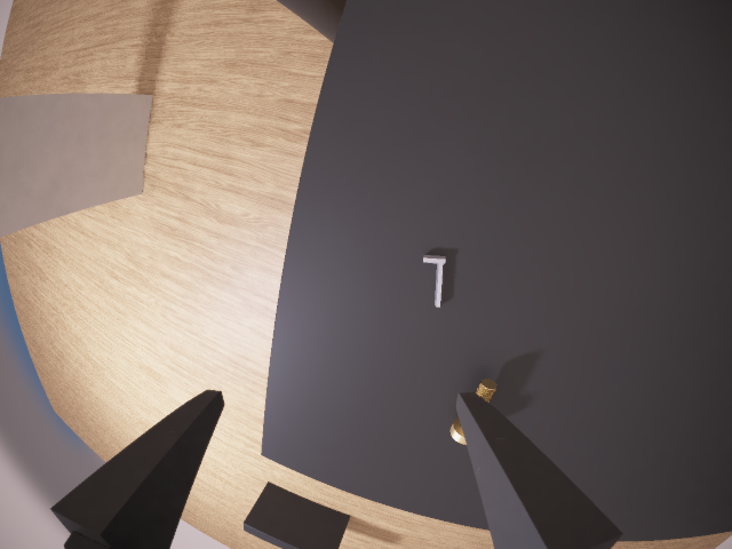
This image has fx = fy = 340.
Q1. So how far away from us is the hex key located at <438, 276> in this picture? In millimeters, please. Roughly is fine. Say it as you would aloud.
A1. three hundred twenty-five millimetres

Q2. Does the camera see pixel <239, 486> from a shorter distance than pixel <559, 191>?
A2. no

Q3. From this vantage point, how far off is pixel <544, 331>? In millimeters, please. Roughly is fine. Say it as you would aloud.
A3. three hundred twenty-two millimetres

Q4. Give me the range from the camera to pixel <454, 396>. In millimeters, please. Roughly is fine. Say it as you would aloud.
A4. three hundred seventy-eight millimetres

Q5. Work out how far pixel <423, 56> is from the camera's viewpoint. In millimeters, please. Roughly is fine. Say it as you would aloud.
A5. two hundred sixty-one millimetres

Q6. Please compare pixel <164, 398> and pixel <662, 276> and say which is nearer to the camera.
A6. pixel <662, 276>

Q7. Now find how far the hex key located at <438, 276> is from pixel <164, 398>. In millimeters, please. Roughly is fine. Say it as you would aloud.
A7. two thousand two hundred ninety-one millimetres

